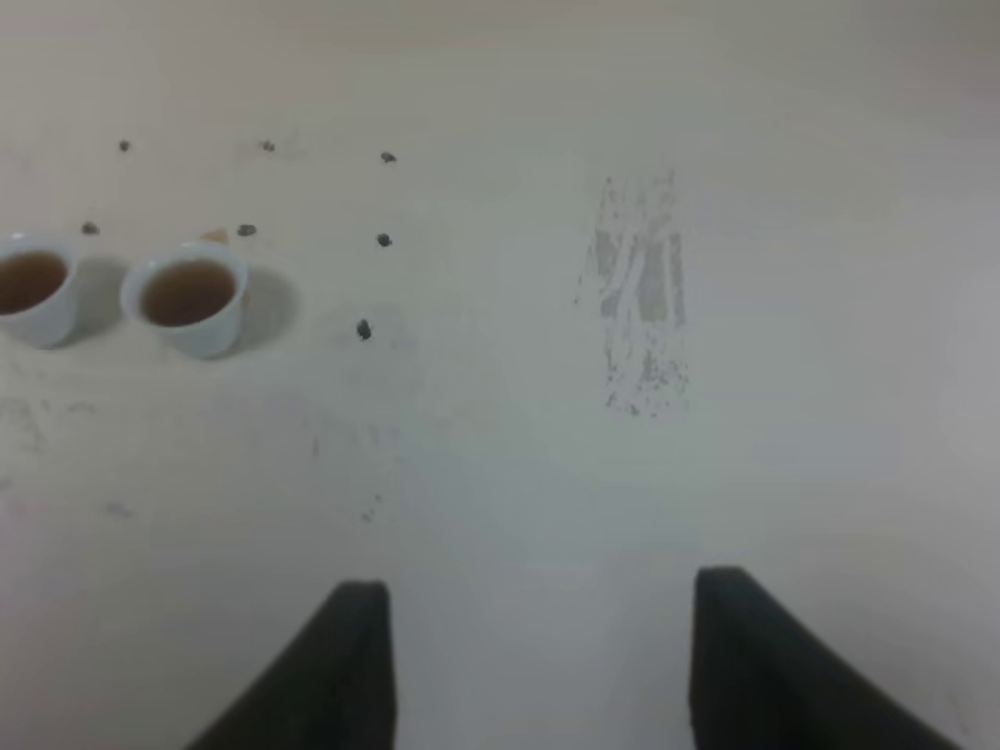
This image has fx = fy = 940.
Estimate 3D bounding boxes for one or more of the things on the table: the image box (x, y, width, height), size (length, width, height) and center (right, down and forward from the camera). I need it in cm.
- small white cup: [120, 241, 128, 118], [5.8, 3.8, 4.3], [-14.6, -2.6, 46.1] cm

